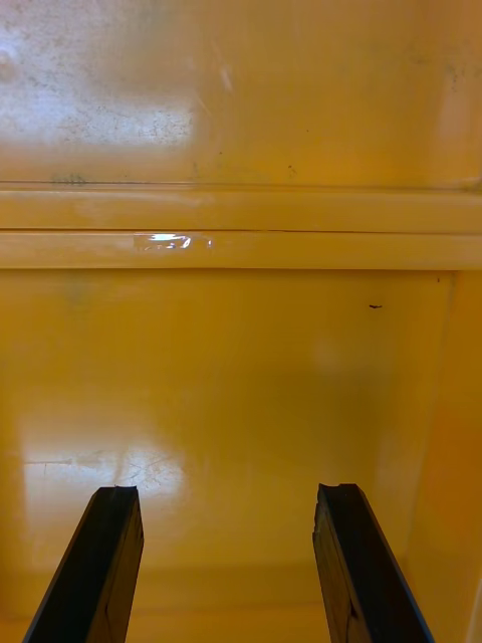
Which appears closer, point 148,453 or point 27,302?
point 27,302

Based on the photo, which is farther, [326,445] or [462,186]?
[326,445]

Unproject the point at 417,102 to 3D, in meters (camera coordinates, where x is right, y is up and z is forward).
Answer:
(0.099, 0.112, 0.209)

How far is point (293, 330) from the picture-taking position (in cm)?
23.9

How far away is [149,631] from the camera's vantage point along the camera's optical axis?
288mm

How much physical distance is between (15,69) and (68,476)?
0.24 m

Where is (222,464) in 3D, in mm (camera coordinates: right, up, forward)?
(-6, -101, 261)

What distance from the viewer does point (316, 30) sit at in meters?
0.20

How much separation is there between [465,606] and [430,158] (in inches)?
11.03

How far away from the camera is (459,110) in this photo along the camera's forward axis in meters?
0.21

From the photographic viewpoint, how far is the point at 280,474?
266 mm

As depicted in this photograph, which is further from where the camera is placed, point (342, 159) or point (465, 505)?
point (465, 505)

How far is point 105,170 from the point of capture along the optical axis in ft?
0.68

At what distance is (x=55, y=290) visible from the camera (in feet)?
0.73

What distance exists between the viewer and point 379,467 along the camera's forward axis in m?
0.27

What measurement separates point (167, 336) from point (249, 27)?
168 millimetres

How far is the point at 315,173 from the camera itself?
215 mm

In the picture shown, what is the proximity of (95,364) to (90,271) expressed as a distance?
56 millimetres

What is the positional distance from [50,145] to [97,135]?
0.082ft

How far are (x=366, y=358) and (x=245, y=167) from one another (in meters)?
0.14

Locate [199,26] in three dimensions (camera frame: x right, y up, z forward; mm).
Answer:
(-16, 141, 193)
